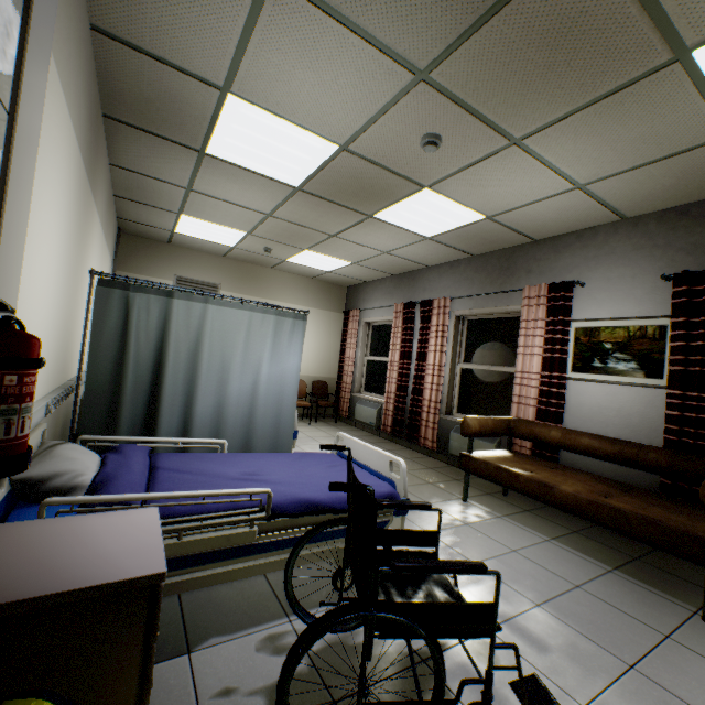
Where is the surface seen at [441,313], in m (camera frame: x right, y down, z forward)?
(1.45, -0.64, 5.75)

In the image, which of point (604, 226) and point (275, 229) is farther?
point (275, 229)

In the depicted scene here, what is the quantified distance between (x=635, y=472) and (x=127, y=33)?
17.9 feet

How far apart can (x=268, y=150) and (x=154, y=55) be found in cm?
107

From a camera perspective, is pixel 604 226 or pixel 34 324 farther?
pixel 604 226

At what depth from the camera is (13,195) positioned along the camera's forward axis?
4.05ft

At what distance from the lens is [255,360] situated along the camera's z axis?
3.41 metres

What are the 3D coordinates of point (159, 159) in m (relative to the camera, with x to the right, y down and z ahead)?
(-2.00, -2.00, 3.64)

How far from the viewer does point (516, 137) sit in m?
2.73

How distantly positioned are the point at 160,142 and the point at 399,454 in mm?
5121

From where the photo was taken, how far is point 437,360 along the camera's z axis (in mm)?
5691

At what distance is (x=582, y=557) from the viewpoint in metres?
2.96

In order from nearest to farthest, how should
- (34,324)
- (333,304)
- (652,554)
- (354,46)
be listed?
(34,324), (354,46), (652,554), (333,304)

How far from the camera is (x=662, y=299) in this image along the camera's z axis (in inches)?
138

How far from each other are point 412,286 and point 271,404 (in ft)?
13.6

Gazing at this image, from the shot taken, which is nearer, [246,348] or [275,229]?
[246,348]

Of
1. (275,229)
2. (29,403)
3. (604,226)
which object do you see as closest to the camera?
(29,403)

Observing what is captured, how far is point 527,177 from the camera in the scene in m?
3.26

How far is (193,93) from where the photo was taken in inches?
104

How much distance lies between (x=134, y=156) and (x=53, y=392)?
8.71 ft

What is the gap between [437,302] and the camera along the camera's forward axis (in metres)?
5.86

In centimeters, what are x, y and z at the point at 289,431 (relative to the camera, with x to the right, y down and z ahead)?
(-65, 81, 361)

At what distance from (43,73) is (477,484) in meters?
5.20
